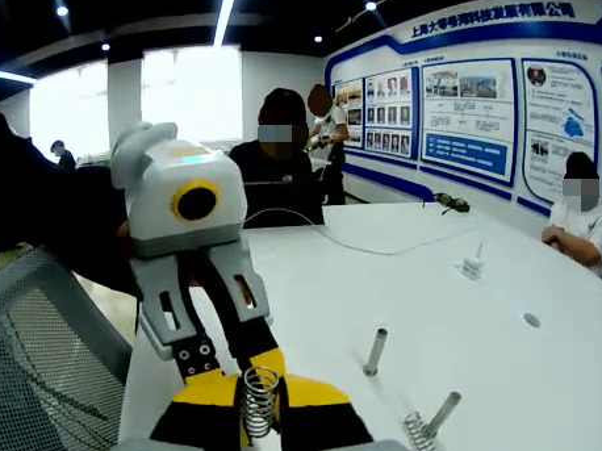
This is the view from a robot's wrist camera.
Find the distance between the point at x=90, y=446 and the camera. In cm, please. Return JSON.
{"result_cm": 13.5}
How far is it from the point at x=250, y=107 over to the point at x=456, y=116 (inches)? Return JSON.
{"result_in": 130.8}
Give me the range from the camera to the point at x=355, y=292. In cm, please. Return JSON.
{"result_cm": 42.3}
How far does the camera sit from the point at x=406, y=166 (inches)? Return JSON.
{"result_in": 118.3}
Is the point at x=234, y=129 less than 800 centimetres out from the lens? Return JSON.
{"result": true}
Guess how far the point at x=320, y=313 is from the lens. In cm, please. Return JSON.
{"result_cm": 36.8}
